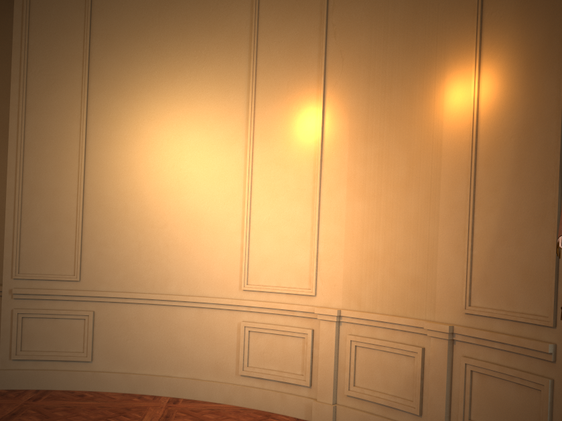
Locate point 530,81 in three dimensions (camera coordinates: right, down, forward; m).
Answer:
(1.36, -0.70, 3.26)

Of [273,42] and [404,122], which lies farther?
[273,42]

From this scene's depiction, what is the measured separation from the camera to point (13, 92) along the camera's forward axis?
5.39m

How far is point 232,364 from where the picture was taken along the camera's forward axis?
495cm

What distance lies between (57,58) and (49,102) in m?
0.40

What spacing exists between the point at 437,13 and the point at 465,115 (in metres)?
0.77

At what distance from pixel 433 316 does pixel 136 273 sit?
107 inches

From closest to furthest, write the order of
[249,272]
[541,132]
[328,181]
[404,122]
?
[541,132]
[404,122]
[328,181]
[249,272]

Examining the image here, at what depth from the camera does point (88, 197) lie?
211 inches

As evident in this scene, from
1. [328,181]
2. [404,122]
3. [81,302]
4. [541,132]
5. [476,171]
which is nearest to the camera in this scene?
[541,132]

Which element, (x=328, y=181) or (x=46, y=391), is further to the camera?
(x=46, y=391)

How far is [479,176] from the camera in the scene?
3556 millimetres

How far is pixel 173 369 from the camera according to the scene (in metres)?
5.14

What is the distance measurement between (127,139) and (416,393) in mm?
3304

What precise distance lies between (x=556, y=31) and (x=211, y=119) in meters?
2.93

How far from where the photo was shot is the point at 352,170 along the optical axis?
4455 mm

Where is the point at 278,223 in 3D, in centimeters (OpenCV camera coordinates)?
(-2, 11, 484)

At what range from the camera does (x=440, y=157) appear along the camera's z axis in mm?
3847

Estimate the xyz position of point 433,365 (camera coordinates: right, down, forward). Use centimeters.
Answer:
(97, 99, 368)

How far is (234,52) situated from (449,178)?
233cm

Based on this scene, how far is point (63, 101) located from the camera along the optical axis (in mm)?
5434

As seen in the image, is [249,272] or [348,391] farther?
[249,272]

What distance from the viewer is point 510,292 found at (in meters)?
3.25
